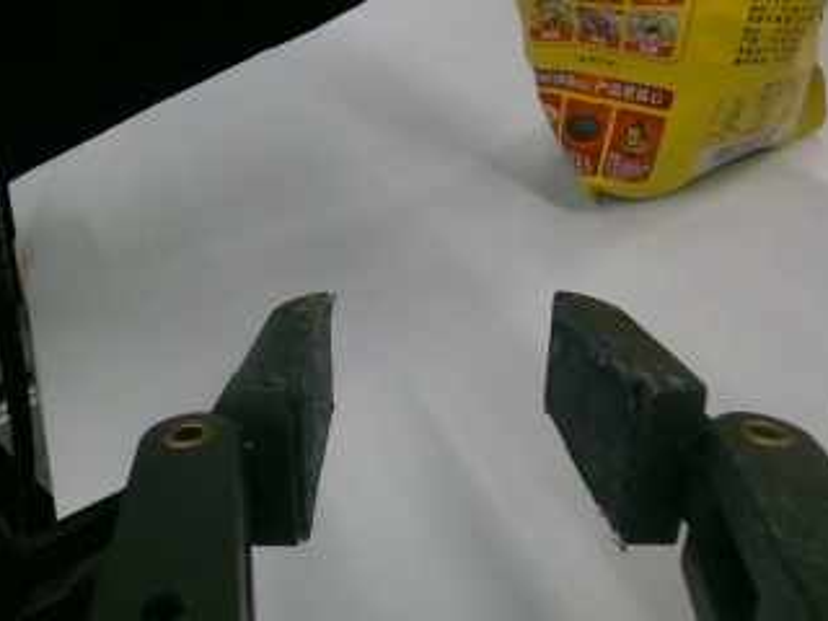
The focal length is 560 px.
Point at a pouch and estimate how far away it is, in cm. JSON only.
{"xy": [681, 89], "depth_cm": 17.5}
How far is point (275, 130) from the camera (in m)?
0.309
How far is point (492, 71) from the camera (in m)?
0.292
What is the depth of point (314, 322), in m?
0.095
